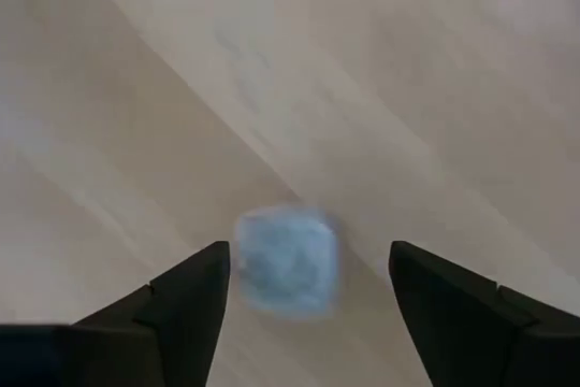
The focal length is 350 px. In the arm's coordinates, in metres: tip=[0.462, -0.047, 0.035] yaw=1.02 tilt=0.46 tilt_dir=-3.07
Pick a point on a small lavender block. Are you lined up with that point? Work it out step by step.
Small lavender block: pixel (287, 261)
Where the gripper would land: (320, 246)
Gap right in the picture ≈ -0.011 m
Gap up in the picture ≈ -0.005 m
Picture right, in the arm's axes = (cos(yaw), sin(yaw)) = (cos(1.02), sin(1.02)) = (0.523, 0.852)
Picture up, in the arm's axes = (-sin(yaw), cos(yaw)) = (-0.852, 0.523)
Move = gap right · picture right + gap up · picture up = -0.011 · (0.523, 0.852) + (-0.005) · (-0.852, 0.523) = (-0.001, -0.012) m
New position = tip + move = (0.462, -0.047) + (-0.001, -0.012) = (0.461, -0.059) m
Length of the move = √((-0.001)² + (-0.012)²) = 0.012 m
Lined up (within 0.02 m)? 0.012 < 0.02, so yes
